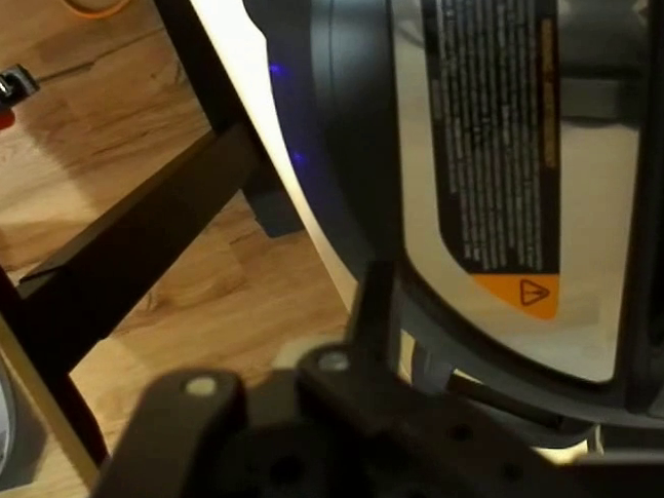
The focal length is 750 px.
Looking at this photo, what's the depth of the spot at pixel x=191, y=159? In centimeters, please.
Depth: 103.4 cm.
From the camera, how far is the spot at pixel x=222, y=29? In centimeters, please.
Depth: 48.1 cm.
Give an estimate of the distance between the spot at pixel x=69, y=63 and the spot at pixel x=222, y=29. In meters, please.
Around 0.987 m.
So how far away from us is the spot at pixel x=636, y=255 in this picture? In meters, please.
Its depth is about 0.164 m.
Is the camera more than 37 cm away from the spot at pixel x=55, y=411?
yep
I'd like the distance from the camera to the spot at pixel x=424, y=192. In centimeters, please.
18.0 cm or so.
